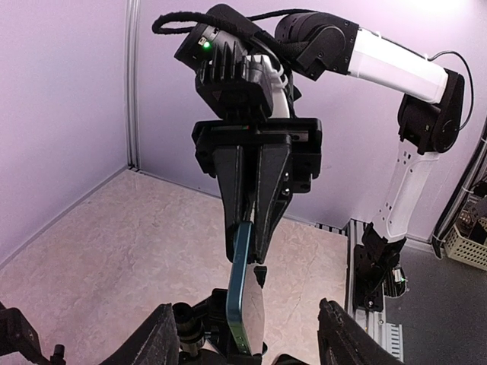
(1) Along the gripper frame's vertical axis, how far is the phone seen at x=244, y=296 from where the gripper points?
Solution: 1.1 inches down.
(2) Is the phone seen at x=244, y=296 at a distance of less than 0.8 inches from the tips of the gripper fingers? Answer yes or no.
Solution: No.
